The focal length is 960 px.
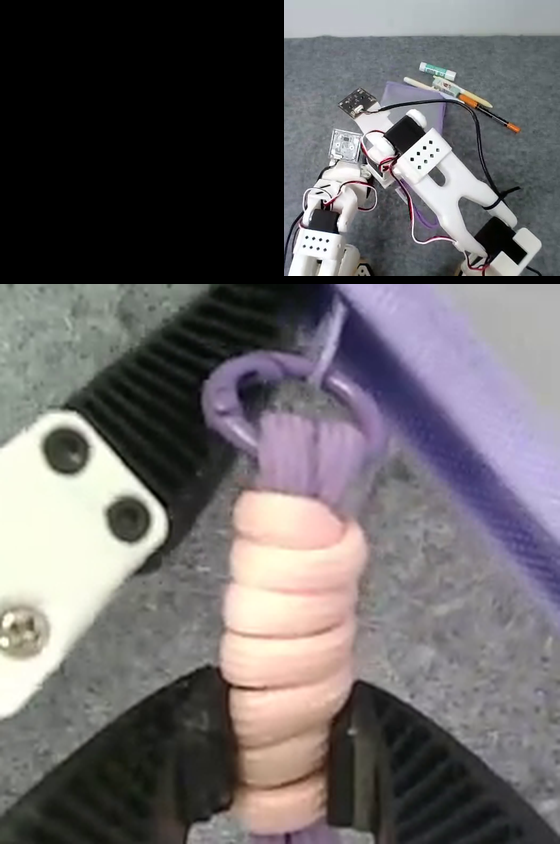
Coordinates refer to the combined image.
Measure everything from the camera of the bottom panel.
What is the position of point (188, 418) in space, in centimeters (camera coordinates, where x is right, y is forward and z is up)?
(-1.3, 13.7, 2.1)

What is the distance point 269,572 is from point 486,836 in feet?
0.14

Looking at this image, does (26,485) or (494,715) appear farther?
(494,715)

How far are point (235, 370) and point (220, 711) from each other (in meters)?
0.05

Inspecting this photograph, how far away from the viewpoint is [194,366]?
0.14m

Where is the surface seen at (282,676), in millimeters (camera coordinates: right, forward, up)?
(0, 125, -15)

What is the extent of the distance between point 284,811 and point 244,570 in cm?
3.2

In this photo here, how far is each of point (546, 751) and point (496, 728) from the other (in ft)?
0.05

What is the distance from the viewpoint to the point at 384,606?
25.1 cm

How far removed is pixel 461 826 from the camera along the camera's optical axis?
0.335 ft

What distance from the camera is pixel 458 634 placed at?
0.825 feet

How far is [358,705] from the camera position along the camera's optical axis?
12.7cm

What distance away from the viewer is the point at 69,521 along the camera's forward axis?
12.0cm

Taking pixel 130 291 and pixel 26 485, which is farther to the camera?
pixel 130 291

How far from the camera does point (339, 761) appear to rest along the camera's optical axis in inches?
4.88

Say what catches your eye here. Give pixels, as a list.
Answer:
- pink pull cord (286,601)

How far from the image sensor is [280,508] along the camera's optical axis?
0.12m

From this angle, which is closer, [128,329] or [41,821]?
[41,821]
